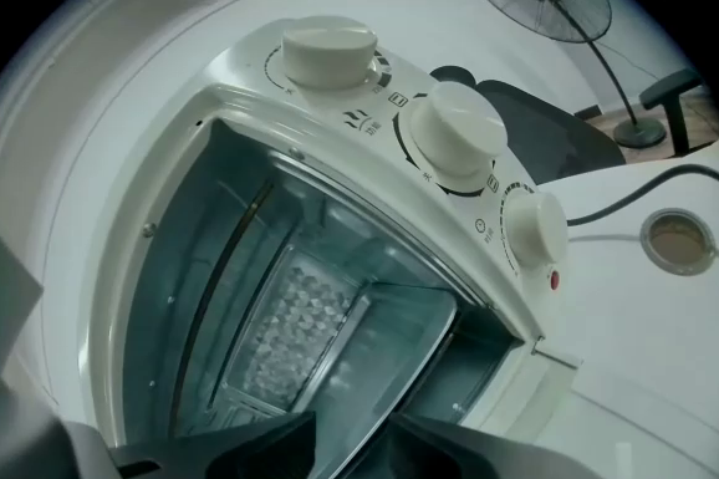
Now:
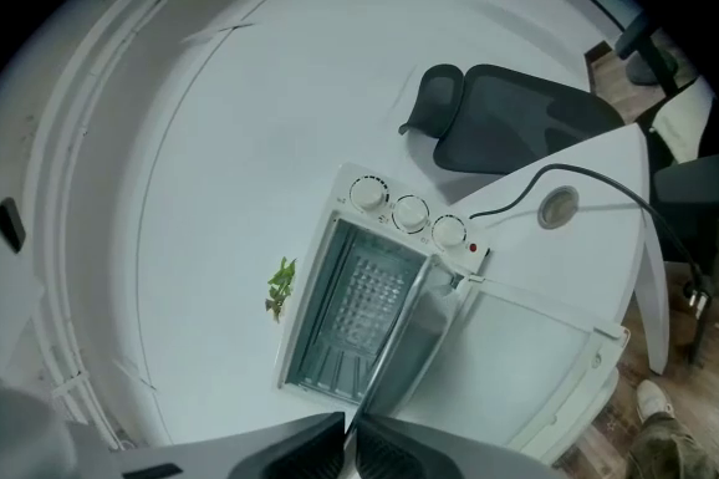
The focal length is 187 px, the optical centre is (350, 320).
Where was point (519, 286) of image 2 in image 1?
[631, 380]
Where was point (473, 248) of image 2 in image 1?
[554, 281]
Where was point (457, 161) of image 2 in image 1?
hidden
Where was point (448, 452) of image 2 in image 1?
on the gripper
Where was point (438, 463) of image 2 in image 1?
on the gripper
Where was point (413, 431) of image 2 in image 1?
on the gripper
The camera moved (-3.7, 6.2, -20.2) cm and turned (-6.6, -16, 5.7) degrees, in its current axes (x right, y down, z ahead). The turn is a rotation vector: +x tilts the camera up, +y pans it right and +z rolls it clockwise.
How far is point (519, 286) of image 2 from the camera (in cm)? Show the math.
Same point in image 1: (631, 380)
Lens distortion: too large to triangulate
Depth by eye ≈ 19.3 cm
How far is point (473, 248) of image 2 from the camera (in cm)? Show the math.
Same point in image 1: (554, 281)
Lens distortion: too large to triangulate
Depth by eye ≈ 24.3 cm
